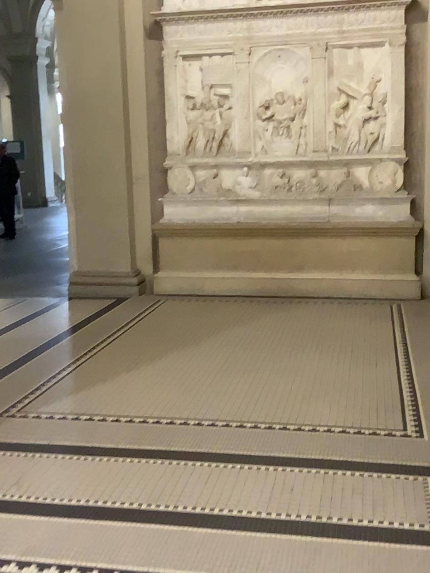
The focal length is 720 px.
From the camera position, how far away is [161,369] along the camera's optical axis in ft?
16.2

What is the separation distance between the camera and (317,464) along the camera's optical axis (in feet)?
11.5

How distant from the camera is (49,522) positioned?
303 centimetres

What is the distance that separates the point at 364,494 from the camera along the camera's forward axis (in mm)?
3193

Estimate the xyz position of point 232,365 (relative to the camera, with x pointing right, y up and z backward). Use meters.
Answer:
(0.12, -0.54, -4.96)

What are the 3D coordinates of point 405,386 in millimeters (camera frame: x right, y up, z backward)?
(1193, -622, -4510)

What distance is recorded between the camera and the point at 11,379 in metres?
4.79

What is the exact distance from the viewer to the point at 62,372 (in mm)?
4903

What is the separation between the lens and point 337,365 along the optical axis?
4.89 meters

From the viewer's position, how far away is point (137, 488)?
3.33 meters

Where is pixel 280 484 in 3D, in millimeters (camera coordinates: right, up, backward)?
(297, -899, -3314)

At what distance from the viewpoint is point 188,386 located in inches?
181
